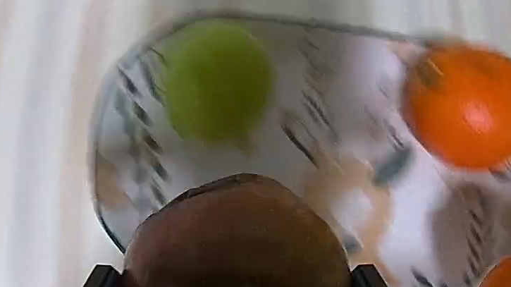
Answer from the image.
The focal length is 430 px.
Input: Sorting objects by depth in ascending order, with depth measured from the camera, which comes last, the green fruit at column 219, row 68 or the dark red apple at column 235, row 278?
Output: The green fruit.
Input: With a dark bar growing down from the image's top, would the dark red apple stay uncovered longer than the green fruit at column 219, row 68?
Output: Yes.
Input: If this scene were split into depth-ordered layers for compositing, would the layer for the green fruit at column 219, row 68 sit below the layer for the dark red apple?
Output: Yes.
